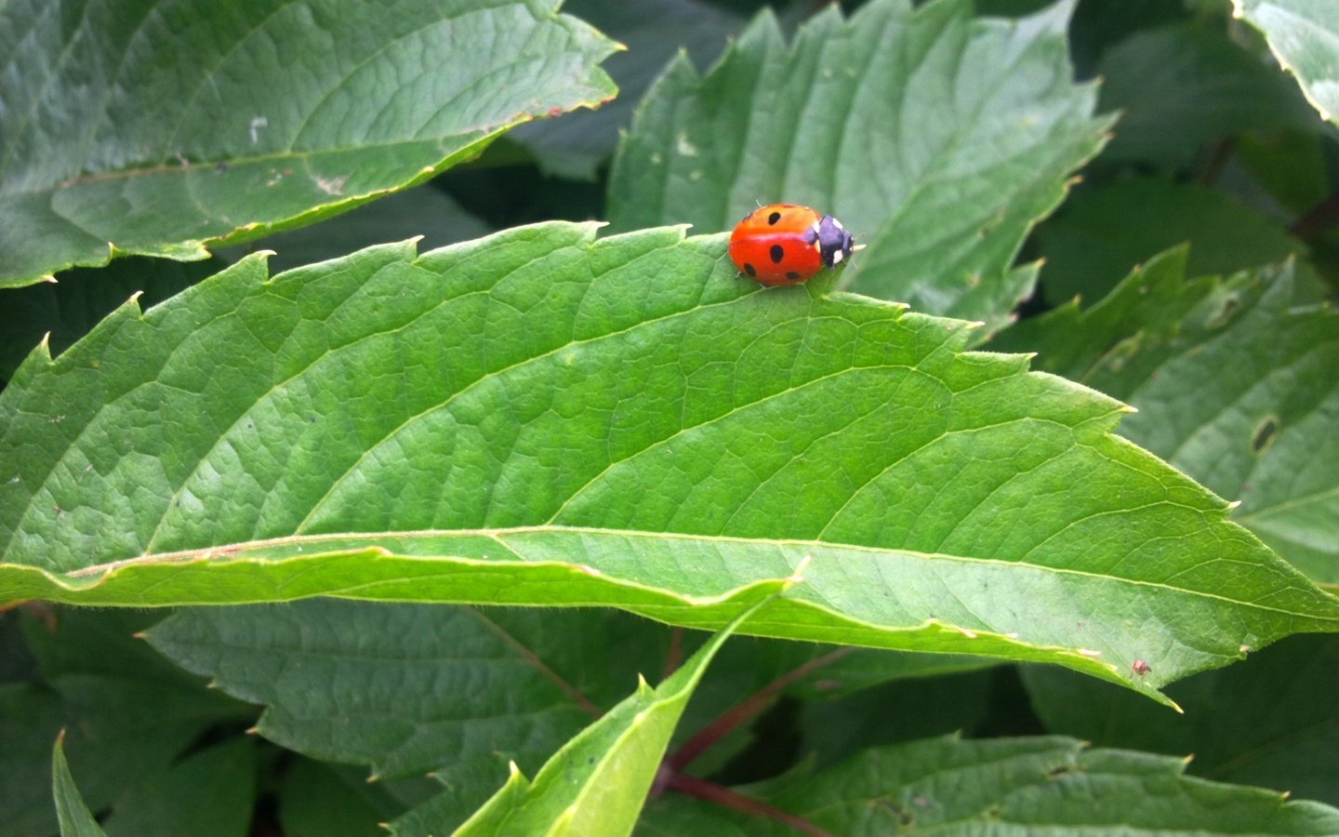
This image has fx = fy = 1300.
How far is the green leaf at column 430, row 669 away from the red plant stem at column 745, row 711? Straight line: 2.5 cm.
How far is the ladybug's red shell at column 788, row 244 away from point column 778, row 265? Straight line: 0.2 cm.
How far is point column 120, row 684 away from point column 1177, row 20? Straight line: 12.9 cm.
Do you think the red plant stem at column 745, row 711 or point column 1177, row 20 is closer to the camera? Looks like the red plant stem at column 745, row 711.
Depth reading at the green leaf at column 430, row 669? 9.0 cm from the camera.
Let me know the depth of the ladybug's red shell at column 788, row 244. It's roughly 8.1 cm from the lens.
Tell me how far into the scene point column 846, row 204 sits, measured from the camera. Maybe 10.8 cm.
